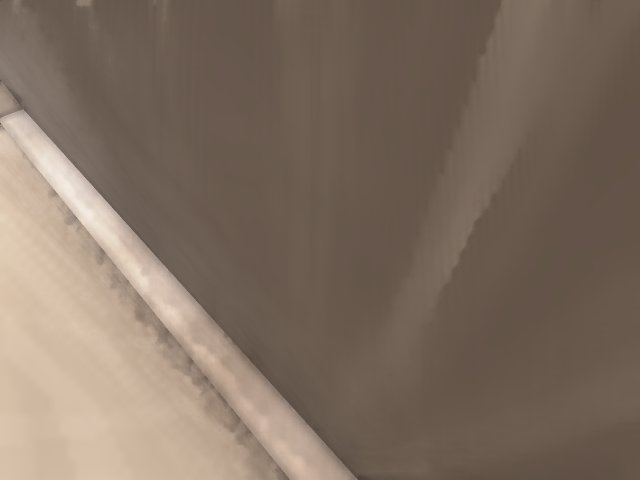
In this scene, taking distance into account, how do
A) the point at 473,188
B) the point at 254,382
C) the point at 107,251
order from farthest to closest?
the point at 107,251
the point at 254,382
the point at 473,188

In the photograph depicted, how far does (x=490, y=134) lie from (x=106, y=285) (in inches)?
21.03

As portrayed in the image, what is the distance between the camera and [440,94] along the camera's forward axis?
0.105 metres

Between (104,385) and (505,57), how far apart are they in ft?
0.658

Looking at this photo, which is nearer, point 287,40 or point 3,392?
point 3,392

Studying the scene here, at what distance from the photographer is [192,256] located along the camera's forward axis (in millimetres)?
679

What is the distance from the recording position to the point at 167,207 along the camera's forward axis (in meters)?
0.552

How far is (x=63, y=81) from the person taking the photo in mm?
541

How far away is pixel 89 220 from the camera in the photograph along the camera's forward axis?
1.503 metres

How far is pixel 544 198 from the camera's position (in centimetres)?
10.1

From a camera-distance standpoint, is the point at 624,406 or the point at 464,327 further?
the point at 464,327

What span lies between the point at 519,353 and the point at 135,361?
0.263m

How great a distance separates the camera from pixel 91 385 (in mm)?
139

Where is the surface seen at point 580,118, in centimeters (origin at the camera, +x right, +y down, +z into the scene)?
(6.6, -3.1, 8.3)

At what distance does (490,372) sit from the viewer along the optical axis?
17.5 cm

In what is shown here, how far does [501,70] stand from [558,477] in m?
0.227

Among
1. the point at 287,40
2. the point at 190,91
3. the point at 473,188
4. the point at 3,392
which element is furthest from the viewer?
the point at 190,91

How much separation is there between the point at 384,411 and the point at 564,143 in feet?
1.135

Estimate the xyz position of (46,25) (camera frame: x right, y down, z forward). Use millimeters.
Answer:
(-336, -264, 403)

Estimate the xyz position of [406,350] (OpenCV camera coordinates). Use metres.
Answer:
(0.061, 0.078, 0.232)

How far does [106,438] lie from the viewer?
0.115 meters

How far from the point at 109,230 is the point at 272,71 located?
1613mm

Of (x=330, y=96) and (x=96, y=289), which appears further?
(x=96, y=289)
